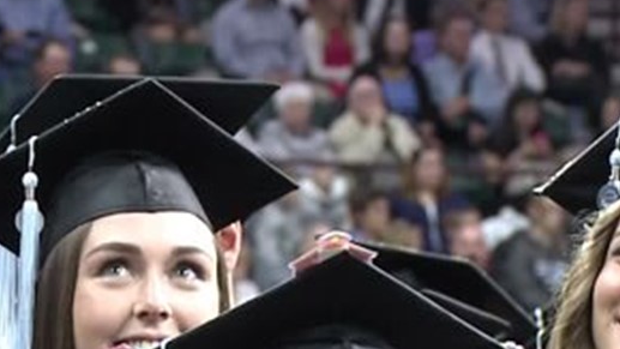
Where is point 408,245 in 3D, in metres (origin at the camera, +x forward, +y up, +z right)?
(10.89, -0.27, 0.38)

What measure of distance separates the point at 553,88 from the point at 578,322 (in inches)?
383

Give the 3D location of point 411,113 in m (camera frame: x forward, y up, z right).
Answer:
(13.11, 0.29, 0.48)

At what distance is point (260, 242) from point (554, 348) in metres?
7.11

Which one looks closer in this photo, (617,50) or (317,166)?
(317,166)

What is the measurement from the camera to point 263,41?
43.6ft

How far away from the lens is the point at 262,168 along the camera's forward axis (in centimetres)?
464

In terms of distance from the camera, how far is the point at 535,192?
4.64 meters

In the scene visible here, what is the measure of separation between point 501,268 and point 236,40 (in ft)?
8.21

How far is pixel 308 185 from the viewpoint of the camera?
11655mm

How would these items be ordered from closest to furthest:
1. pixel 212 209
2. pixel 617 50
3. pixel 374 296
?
pixel 374 296, pixel 212 209, pixel 617 50

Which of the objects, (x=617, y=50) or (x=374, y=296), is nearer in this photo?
(x=374, y=296)

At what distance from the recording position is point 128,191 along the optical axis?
14.7 feet

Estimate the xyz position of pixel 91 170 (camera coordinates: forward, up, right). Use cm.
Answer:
(455, 1, -36)

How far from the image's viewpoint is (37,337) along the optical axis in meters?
4.38

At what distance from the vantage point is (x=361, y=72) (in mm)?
12930

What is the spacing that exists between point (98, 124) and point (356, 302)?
2.61 feet

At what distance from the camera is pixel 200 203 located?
462 cm

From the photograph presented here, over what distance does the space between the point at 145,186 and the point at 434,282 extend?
61.0 inches

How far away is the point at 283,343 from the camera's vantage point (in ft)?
13.0

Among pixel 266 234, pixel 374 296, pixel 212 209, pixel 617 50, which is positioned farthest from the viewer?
pixel 617 50

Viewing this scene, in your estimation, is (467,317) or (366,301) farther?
(467,317)

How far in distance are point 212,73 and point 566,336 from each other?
9063mm
